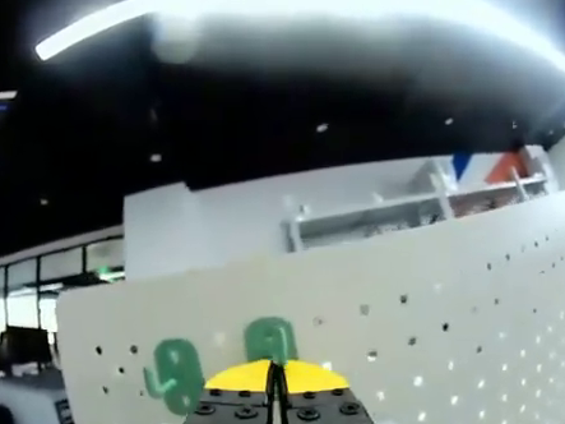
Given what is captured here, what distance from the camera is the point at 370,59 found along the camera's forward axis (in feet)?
6.09

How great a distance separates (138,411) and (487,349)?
0.22 m

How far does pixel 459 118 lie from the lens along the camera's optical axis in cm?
259.7

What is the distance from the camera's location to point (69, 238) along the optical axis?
301.8cm

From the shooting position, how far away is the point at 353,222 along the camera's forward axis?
2539mm

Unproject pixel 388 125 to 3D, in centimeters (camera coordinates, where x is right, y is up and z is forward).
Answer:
(111.0, 91.5, 260.4)

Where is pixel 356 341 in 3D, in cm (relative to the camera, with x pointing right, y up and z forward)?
(4.0, -6.7, 12.8)

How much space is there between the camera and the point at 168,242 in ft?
8.27

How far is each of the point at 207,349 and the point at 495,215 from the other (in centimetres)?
21.9

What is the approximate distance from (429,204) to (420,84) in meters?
1.25

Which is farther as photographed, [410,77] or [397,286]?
[410,77]

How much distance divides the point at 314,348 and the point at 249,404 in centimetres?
6.0

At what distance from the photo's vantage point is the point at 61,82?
1.34 m

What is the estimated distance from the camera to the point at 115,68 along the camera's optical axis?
1.47m

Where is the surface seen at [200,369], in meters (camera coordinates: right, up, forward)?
(-0.042, -0.081, 0.118)

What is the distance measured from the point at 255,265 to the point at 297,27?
1.92 metres

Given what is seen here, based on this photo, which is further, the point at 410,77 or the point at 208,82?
the point at 410,77

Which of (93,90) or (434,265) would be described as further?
(93,90)

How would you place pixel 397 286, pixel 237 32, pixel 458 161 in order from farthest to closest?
pixel 458 161
pixel 237 32
pixel 397 286

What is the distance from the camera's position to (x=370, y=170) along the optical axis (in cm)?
311.4

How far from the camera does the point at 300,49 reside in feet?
5.62

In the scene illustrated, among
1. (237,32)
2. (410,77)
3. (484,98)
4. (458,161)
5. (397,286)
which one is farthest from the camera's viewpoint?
(458,161)

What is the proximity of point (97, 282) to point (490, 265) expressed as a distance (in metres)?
3.87
